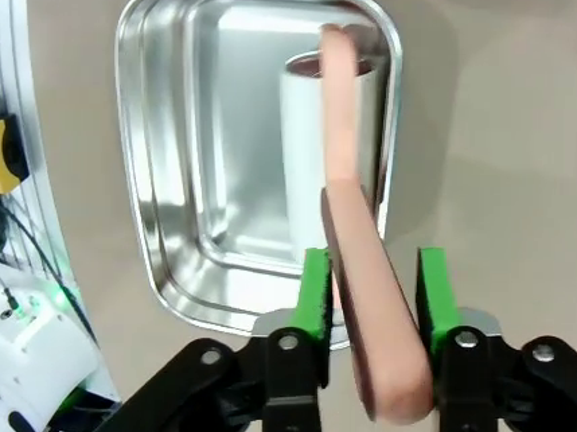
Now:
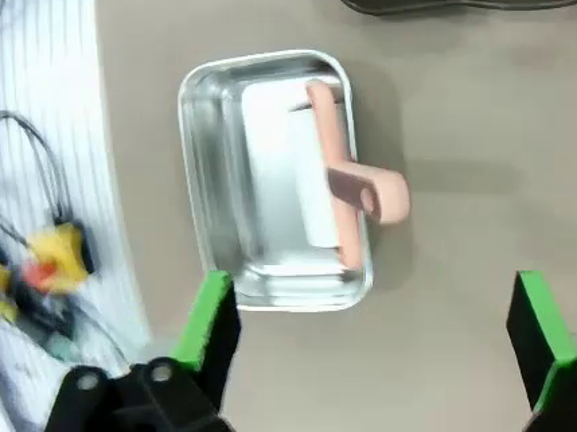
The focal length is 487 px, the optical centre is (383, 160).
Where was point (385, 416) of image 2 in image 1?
[351, 416]
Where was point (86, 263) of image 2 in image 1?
[18, 163]
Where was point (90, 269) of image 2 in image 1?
[22, 171]
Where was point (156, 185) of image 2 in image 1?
[90, 118]
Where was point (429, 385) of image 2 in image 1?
hidden
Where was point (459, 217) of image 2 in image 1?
[498, 236]
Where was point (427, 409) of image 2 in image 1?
hidden
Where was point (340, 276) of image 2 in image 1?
hidden
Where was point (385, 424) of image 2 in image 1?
[349, 423]
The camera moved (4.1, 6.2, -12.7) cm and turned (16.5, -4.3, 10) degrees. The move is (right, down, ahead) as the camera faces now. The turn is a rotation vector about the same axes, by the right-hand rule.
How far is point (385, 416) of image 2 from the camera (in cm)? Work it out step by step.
In image 1: (351, 416)
Lens distortion: too large to triangulate
Estimated depth: about 41.3 cm
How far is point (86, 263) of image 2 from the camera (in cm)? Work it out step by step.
In image 1: (18, 163)
Lens distortion: too large to triangulate
Estimated depth: about 57.8 cm
